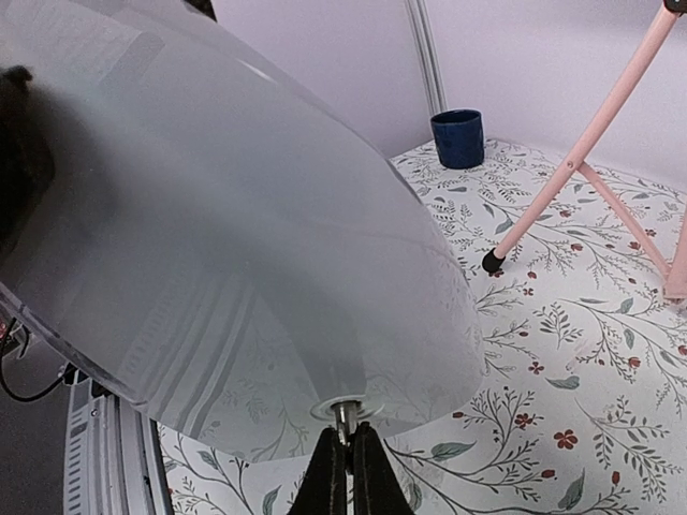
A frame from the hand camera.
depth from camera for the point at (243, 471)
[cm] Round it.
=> about 25 cm
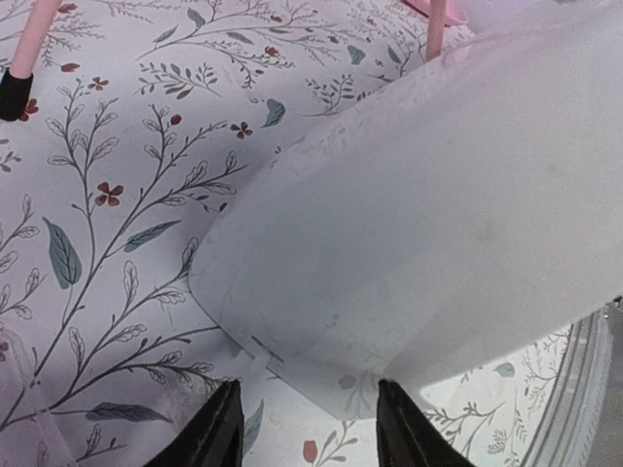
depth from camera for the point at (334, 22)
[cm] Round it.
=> about 29 cm
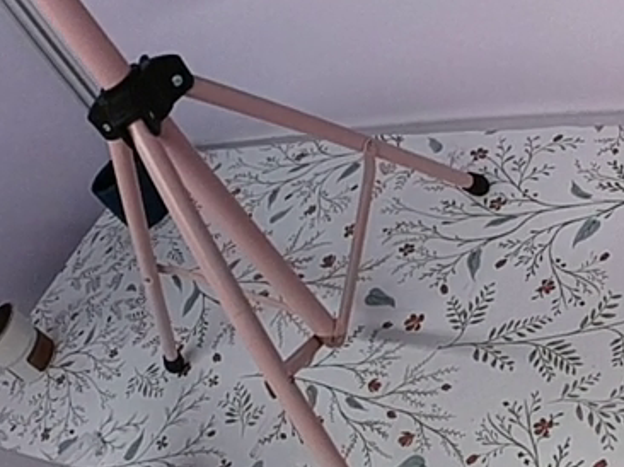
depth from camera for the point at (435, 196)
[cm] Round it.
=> about 54 cm
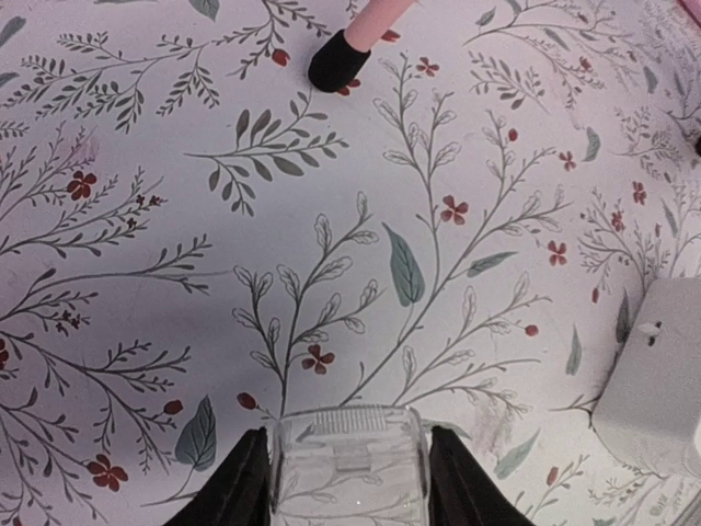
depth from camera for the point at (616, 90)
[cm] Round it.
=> about 20 cm
